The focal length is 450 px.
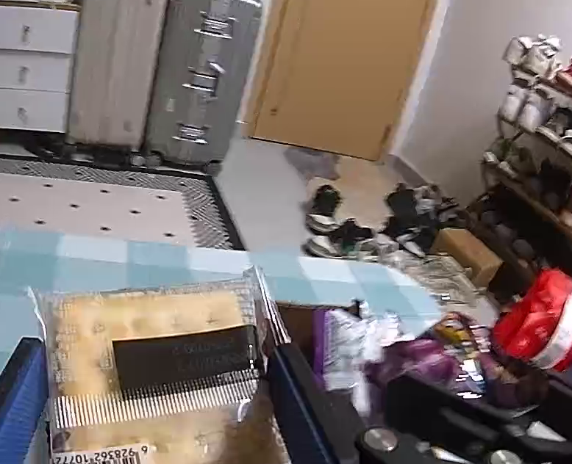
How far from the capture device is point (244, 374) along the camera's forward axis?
0.435 feet

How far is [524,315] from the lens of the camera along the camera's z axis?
1.17 m

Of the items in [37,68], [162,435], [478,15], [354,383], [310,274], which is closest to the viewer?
[162,435]

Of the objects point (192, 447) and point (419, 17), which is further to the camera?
point (419, 17)

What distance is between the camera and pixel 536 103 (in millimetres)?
1728

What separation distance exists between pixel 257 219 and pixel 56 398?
186.3 centimetres

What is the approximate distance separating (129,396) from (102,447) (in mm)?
17

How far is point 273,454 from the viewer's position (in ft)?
0.40

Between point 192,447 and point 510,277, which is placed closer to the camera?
point 192,447

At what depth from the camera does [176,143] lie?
6.486 feet

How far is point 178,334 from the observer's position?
0.13 metres

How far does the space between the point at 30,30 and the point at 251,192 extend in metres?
1.25

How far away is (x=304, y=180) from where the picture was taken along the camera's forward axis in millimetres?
2529

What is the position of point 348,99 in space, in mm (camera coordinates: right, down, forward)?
(427, -835, 2812)

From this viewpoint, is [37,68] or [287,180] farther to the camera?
[287,180]

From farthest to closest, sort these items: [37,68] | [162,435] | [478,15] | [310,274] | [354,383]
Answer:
[478,15], [37,68], [310,274], [354,383], [162,435]

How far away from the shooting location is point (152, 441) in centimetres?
11.2

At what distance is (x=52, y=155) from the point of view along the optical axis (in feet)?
5.90

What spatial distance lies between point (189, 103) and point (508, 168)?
4.869ft

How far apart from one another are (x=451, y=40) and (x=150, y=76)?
6.663 ft

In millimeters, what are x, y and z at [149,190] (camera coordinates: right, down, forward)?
(-579, -180, 1865)

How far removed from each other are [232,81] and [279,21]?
74.9 centimetres

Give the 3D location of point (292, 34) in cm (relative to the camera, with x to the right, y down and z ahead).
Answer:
(8.5, -112.8, 245.2)
